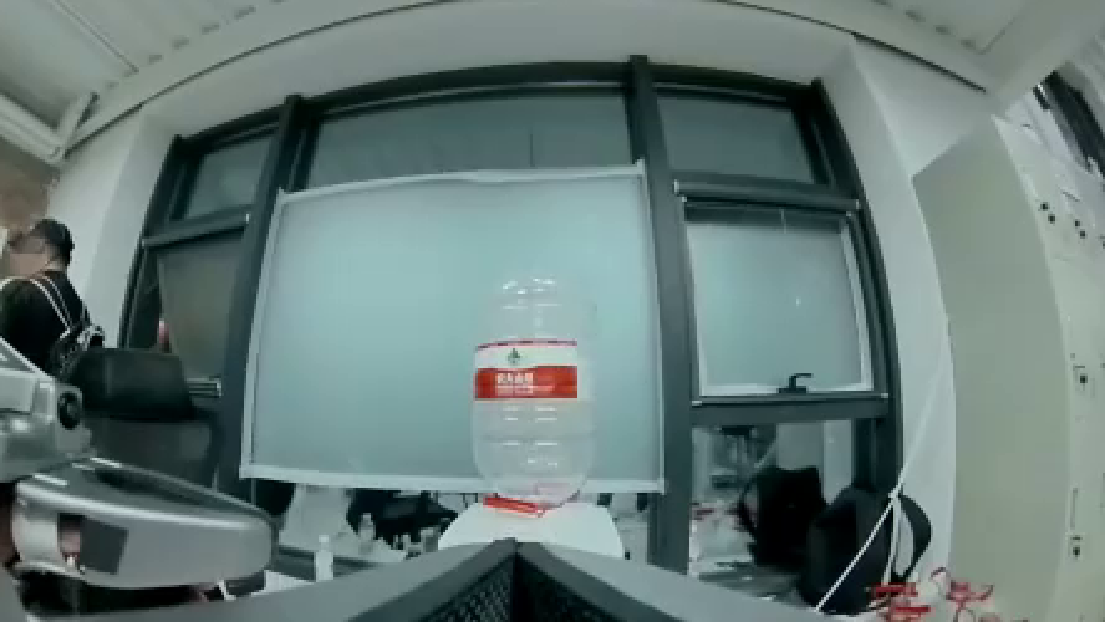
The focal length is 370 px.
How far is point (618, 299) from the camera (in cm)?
127.6
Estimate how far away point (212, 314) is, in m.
1.451
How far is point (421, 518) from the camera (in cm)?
132.4
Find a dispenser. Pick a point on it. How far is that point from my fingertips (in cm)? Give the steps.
Where the fingertips would meet: at (492, 539), depth ≈ 10.7 cm
Dispenser: at (536, 526), depth ≈ 58.6 cm
Ahead = object depth - fingertip depth = 58.6 - 10.7 = 47.9 cm
Right of the fingertips ≈ 4.1 cm
Down from the fingertips ≈ 21.5 cm
Straight-line distance = sqrt(ahead^2 + right^2 + down^2) = sqrt(47.9^2 + 4.1^2 + 21.5^2) = 52.7 cm
